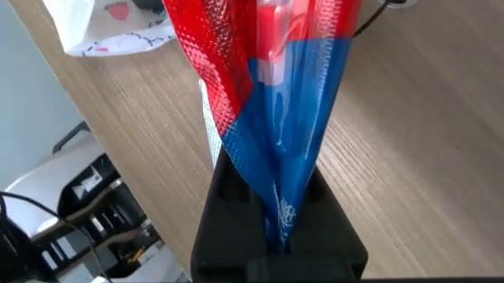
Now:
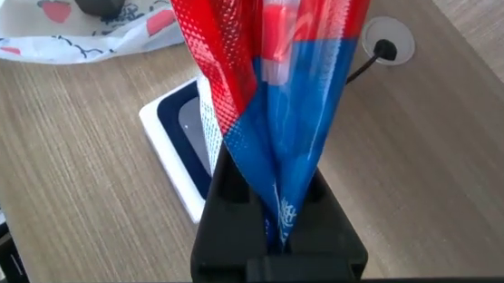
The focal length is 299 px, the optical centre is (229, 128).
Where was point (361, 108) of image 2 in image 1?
[376, 50]
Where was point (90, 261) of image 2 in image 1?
[179, 192]
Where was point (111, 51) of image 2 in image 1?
[169, 37]
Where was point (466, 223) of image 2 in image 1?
[475, 135]
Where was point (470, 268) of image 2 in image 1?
[479, 170]
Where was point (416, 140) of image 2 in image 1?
[428, 71]
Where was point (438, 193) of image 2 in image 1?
[449, 113]
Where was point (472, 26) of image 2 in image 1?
out of view
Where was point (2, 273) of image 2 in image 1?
[100, 226]
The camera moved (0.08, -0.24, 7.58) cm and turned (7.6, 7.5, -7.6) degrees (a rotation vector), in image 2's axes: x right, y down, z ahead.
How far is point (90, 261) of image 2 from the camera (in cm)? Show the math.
Match in image 1: (179, 192)
Lens distortion: small
Without the rotation = (179, 192) rotated by (-7.6, -7.5, 7.6) degrees = (123, 227)
Parallax in y = 227 - 261 = -34 px
Pixels from centre = 227 - 128 = 99 px
Depth = (focal length * move down - pixels from centre * move ahead) / parallax = (299 * (-0.24) - 99 * 7.58) / (-34) = (-71.76 - 750.42) / (-34) = -822.18 / (-34) = 24.2 cm
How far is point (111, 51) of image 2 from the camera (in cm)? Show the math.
Match in image 1: (169, 37)
Lens distortion: small
Without the rotation = (169, 37) rotated by (-7.6, -7.5, 7.6) degrees = (140, 67)
Parallax in x = 140 - 111 = 29 px
Pixels from centre = 140 - 229 = -89 px
Depth = (focal length * move right - pixels from centre * move ahead) / parallax = (299 * 0.08 - (-89) * 7.58) / 29 = (23.92 - (-674.62)) / 29 = 698.54 / 29 = 24.1 cm
